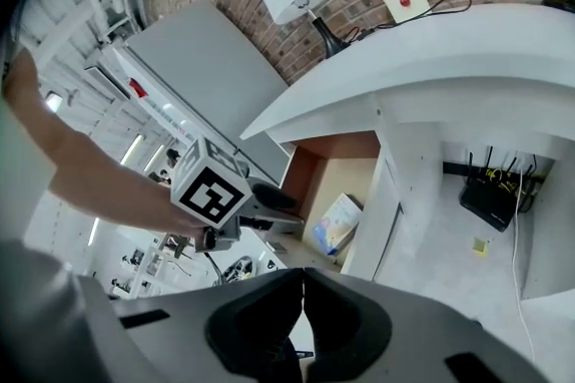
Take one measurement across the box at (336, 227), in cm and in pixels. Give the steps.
Physical size ≈ 15.3 cm
Edges: (319, 249), (358, 201)
Size in pixels = √((358 - 319)² + (249 - 201)²) = 62 px
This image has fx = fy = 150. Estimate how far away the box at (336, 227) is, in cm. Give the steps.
Depth = focal length × physical size / size in pixels = 150 × 15.3 / 62 = 37.0 cm
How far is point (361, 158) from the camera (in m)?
0.379
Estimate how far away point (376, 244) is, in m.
0.261
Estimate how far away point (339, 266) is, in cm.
33.5
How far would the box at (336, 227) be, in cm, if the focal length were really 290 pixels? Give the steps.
Depth = focal length × physical size / size in pixels = 290 × 15.3 / 62 = 71.6 cm
